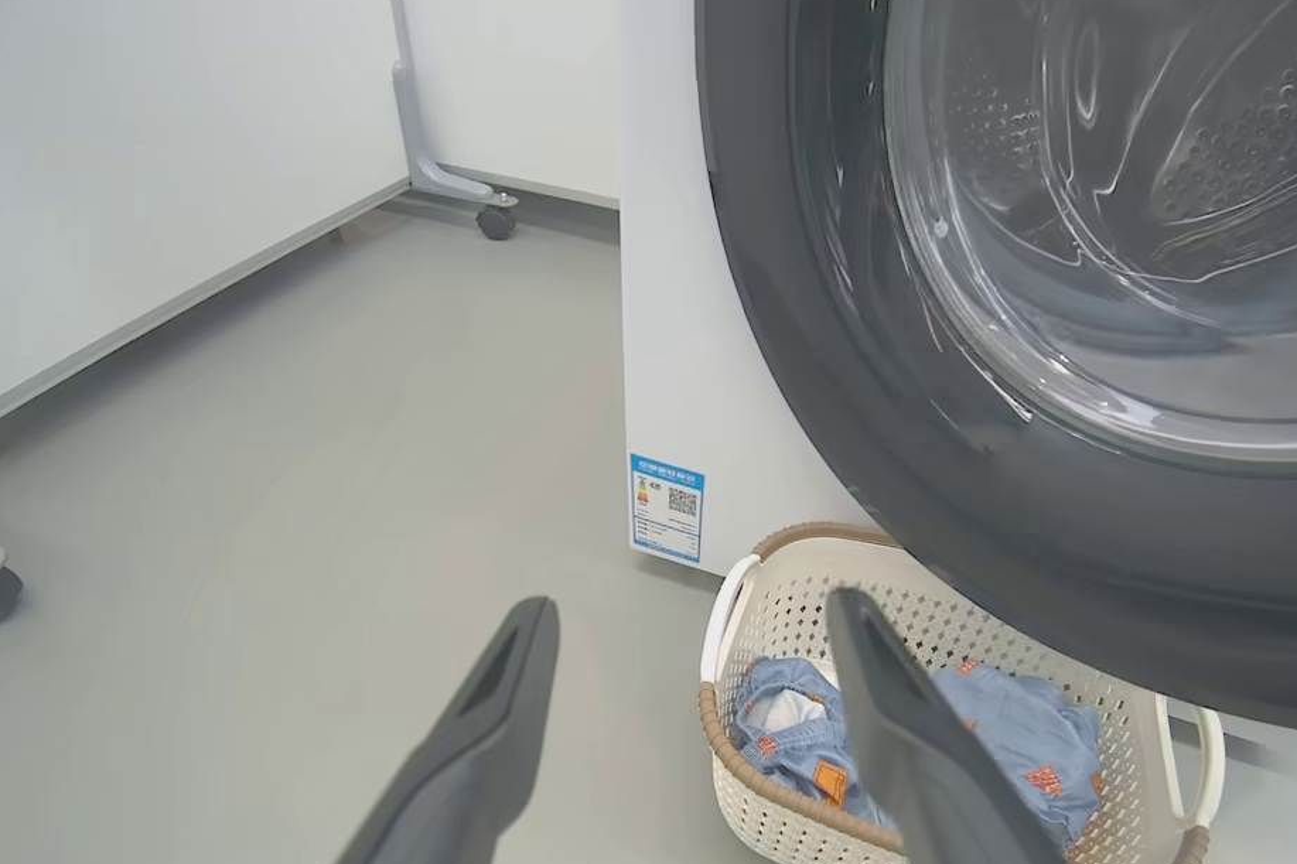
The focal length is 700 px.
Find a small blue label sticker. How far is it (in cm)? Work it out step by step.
Position in the image: (668, 487)
Endpoints: (632, 507), (701, 512)
Apparent size = sqrt((701 - 632)**2 + (512 - 507)**2) = 69 px
Real size ~ 6.1 cm
Distance from the camera = focal length * real size / apparent size = 700 * 6.1 / 69 = 61.9 cm
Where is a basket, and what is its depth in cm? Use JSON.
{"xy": [1139, 850], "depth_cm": 37.9}
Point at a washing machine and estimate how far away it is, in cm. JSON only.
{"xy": [1102, 260], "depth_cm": 38.2}
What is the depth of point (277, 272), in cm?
100.5
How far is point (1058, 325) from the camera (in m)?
0.393
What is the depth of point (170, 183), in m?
0.735
